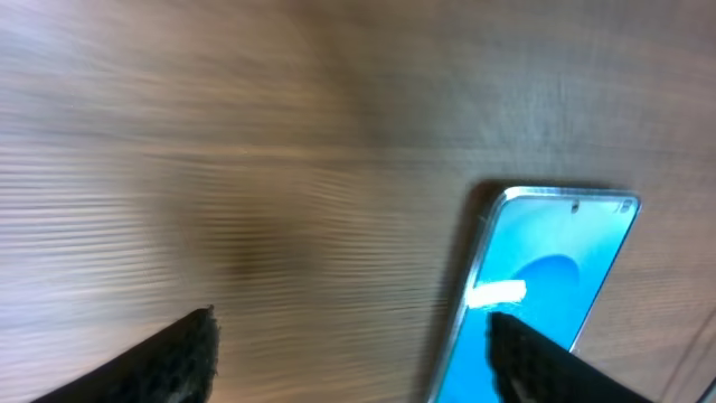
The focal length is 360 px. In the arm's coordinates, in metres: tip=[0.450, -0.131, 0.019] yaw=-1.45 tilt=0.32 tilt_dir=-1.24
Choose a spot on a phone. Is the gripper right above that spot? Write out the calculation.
Phone: at (555, 228)
Where the gripper would land: (330, 273)
Offset right in the image ≈ 0.082 m
Offset up in the image ≈ 0.010 m
Image right, in the arm's axes = (cos(yaw), sin(yaw)) = (cos(-1.45), sin(-1.45)) = (0.121, -0.993)
Image up, in the arm's axes = (-sin(yaw), cos(yaw)) = (0.993, 0.121)
Move = offset right * image right + offset up * image up = 0.082 * (0.121, -0.993) + 0.010 * (0.993, 0.121) = (0.020, -0.080) m
New position = tip + move = (0.450, -0.131) + (0.020, -0.080) = (0.470, -0.211) m
Length of the move = sqrt(0.020^2 + (-0.080)^2) = 0.082 m
Lined up (within 0.02 m)? 0.082 >= 0.02, so no
